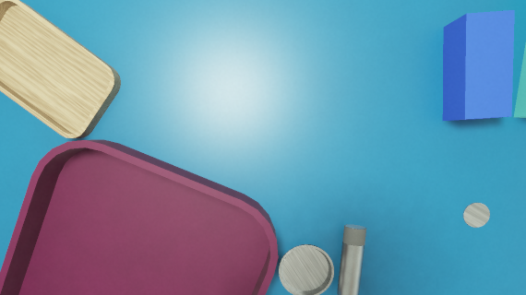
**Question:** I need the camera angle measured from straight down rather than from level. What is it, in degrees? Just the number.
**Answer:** 2

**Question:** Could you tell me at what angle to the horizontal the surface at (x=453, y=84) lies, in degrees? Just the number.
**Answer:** 90

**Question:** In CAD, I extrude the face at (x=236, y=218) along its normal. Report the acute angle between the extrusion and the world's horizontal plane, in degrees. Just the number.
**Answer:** 90

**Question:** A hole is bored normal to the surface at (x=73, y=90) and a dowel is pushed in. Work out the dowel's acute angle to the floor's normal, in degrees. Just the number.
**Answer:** 0

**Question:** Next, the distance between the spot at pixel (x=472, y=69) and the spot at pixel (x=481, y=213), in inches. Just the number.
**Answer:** 6

